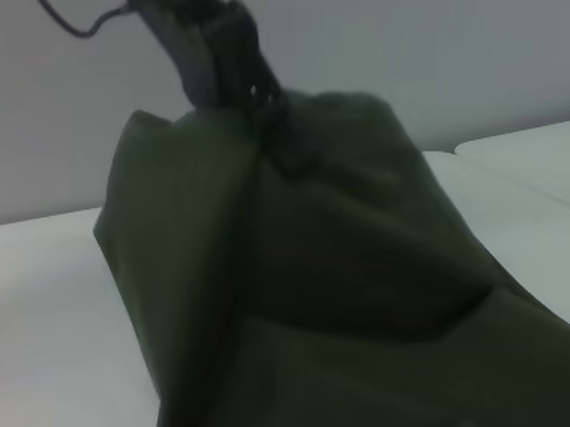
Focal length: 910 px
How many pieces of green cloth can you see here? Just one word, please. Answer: One
From where this photo was taken, how far away is the shirt seen at (x=431, y=405)? Tell me briefly. Answer: Somewhere near 41.3 cm.
Distance from the shirt seen at (x=431, y=405) to pixel (x=345, y=51)? Tell me briefly. Answer: approx 45.9 cm
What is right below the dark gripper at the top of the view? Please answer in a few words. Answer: dark green fabric
i need the depth for pixel (x=281, y=44)
Tell me briefly. Answer: Pixel (x=281, y=44) sits about 78.5 cm away.
Is the distance from the camera to pixel (x=365, y=297) smaller than the distance from the camera to pixel (x=492, y=412)? Return a boolean. Answer: false
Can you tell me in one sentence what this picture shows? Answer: A dark gripper appears to be holding up a piece of dark green fabric above a white surface, with a plain grey backdrop behind.
